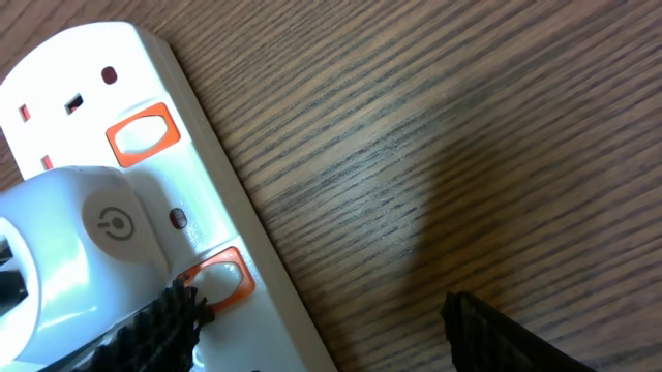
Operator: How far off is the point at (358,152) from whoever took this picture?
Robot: 11.4 centimeters
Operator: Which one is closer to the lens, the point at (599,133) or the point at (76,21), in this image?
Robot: The point at (599,133)
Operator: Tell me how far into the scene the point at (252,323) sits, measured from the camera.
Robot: 10.2 centimeters
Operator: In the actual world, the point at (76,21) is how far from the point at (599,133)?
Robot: 20.7 centimeters
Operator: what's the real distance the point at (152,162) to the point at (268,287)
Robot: 5.5 centimeters
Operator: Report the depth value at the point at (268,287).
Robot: 10.4 centimeters
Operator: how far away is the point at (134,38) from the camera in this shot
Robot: 11.4 centimeters
